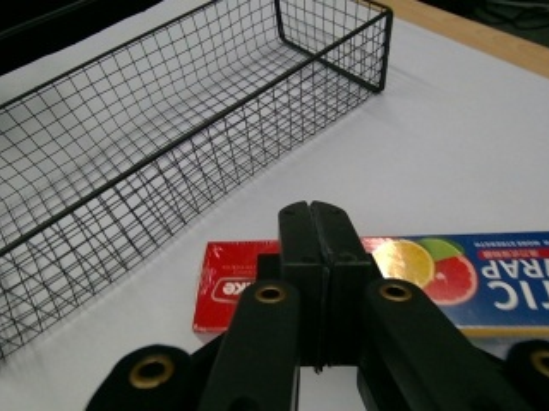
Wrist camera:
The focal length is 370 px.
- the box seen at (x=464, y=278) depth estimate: 18cm
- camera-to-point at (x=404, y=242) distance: 20cm
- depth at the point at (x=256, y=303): 7cm
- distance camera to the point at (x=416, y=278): 18cm
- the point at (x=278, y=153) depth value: 32cm
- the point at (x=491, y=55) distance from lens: 37cm
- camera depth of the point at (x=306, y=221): 9cm
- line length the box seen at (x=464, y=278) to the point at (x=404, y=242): 3cm
